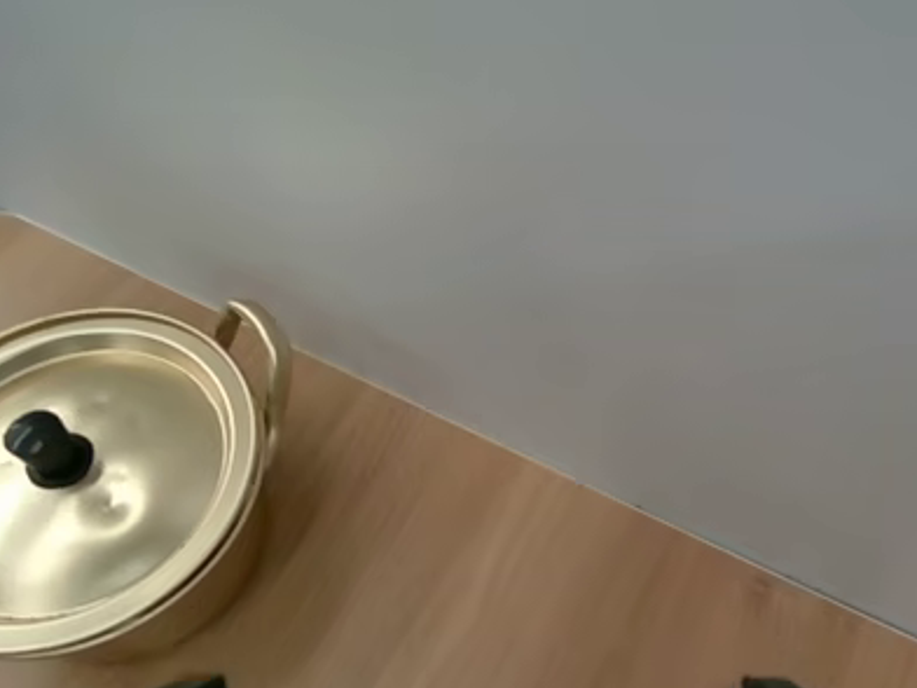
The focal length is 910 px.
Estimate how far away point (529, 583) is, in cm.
43.6
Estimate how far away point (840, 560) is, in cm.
39.3
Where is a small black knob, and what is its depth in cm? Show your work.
Position in the image: (57, 457)
Endpoints: (24, 416), (75, 480)
Apparent size = sqrt((75 - 24)**2 + (480 - 416)**2) = 82 px
True size ~ 3.2 cm
Distance from the camera = focal length * true size / apparent size = 910 * 3.2 / 82 = 35.5 cm
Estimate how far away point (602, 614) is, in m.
0.428
